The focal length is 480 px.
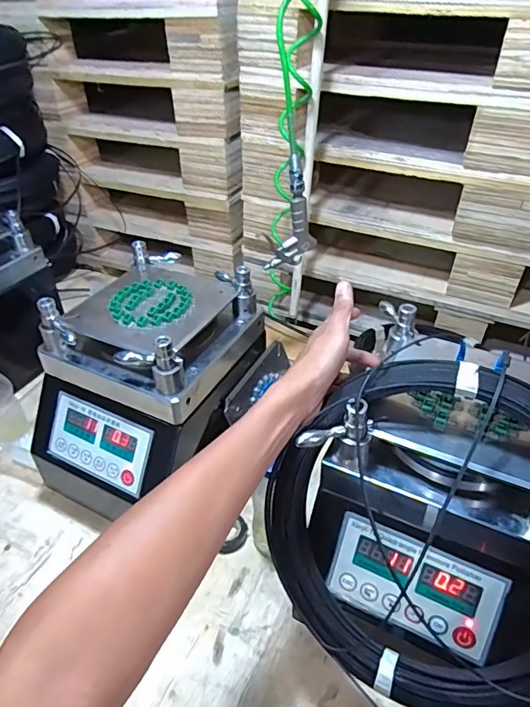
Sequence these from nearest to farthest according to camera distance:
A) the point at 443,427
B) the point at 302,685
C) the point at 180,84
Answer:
the point at 443,427 → the point at 302,685 → the point at 180,84

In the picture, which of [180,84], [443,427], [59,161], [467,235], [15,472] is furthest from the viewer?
[59,161]

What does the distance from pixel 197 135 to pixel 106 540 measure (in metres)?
0.935

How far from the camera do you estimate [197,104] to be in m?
0.999

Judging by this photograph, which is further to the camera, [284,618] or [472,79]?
[472,79]

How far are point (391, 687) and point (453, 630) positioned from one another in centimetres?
7.7

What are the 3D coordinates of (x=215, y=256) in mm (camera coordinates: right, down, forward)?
(-125, -245, 1204)

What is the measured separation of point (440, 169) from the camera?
32.94 inches

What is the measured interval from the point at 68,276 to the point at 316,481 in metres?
1.001

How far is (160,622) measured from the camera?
0.299 m

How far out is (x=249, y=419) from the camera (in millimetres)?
396

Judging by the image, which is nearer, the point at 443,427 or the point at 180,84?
the point at 443,427

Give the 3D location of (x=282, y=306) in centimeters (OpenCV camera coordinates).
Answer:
(4.4, -11.6, 117.3)

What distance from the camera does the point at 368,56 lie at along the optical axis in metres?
1.326

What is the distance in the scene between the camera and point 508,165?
0.791 metres

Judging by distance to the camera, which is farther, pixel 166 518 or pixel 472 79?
pixel 472 79

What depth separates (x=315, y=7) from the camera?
73.1 centimetres

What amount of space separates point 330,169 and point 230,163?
0.871 ft

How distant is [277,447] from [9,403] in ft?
1.892

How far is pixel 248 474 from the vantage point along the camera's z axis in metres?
0.377

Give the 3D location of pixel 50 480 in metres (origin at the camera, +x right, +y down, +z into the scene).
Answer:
(-0.304, 0.180, 0.678)

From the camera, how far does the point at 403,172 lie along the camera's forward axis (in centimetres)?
87.3

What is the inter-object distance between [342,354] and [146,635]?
0.899 ft
